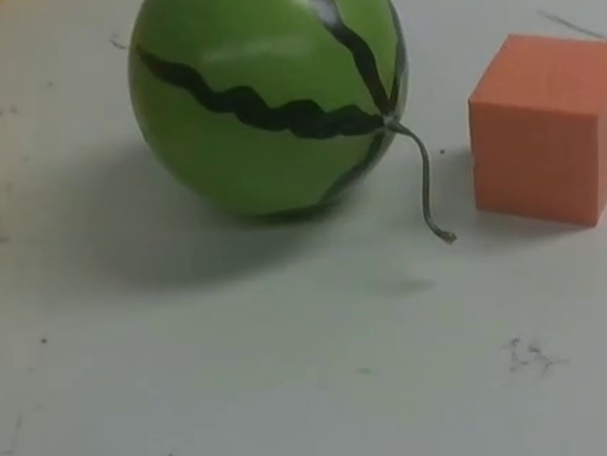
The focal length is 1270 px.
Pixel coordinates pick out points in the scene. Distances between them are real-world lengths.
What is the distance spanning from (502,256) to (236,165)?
7.5cm

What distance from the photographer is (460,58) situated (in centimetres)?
41.9

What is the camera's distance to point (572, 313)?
0.320 meters

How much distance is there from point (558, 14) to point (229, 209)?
5.61 inches

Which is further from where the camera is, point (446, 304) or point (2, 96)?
point (2, 96)

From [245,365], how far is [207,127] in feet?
0.202

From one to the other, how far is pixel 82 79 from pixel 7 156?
0.045 meters

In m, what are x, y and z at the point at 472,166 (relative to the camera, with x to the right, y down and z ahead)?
(0.046, -0.016, 0.349)

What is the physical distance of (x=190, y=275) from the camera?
0.356 meters

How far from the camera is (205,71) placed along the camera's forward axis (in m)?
0.325

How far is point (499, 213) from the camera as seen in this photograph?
1.163 ft

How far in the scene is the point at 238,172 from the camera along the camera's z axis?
338mm

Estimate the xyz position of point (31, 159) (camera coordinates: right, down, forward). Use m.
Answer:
(-0.087, -0.022, 0.414)

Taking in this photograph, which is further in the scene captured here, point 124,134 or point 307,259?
point 124,134

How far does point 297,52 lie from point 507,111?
0.187 feet

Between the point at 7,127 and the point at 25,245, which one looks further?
the point at 7,127

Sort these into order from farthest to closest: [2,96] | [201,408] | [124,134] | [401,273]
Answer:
[2,96] > [124,134] > [401,273] > [201,408]

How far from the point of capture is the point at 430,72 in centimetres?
41.6

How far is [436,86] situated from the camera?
408mm

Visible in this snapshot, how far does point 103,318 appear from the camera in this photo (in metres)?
0.348

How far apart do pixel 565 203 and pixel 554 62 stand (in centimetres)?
3.7

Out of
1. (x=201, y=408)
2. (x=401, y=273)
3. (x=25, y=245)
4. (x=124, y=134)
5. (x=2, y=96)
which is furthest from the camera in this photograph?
(x=2, y=96)

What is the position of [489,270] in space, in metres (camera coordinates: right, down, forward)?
(0.049, 0.011, 0.337)
